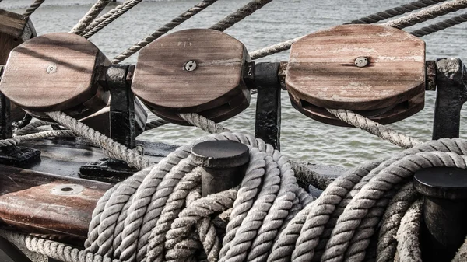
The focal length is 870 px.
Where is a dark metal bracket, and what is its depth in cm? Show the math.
Pixel: (118, 124)
Edges: (109, 179), (128, 64)
Size in pixels = √((128 - 109)² + (179 - 64)²) = 117 px
Physical size ≈ 23.1 cm
Distance from the camera = focal length × physical size / size in pixels = 870 × 23.1 / 117 = 171.8 cm
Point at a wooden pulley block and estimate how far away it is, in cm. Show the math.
Pixel: (357, 73)
Edges: (287, 73), (424, 73)
Size in pixels = 424 - 287 = 137 px
Physical size ≈ 24.0 cm
Distance from the camera = focal length × physical size / size in pixels = 870 × 24.0 / 137 = 152.4 cm
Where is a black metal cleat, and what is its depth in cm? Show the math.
Pixel: (220, 164)
Edges: (201, 190), (240, 143)
Size in pixels = √((240 - 201)² + (190 - 143)²) = 61 px
Physical size ≈ 9.1 cm
Distance from the camera = focal length × physical size / size in pixels = 870 × 9.1 / 61 = 129.8 cm
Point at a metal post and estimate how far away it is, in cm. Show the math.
Pixel: (268, 103)
Edges: (266, 63), (270, 144)
Size in pixels = √((270 - 266)² + (144 - 63)²) = 81 px
Physical size ≈ 14.9 cm
Distance from the camera = focal length × physical size / size in pixels = 870 × 14.9 / 81 = 160.0 cm
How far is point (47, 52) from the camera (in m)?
1.765
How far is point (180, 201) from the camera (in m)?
1.312
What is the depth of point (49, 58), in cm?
175.5
